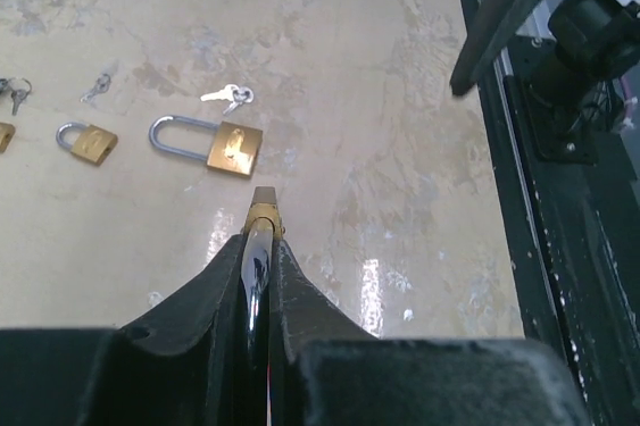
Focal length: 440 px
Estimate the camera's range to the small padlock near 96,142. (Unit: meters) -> Somewhere near 0.441 meters.
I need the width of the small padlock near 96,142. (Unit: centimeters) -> 3.7 centimeters or so.
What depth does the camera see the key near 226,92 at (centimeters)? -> Roughly 50.5 centimeters.
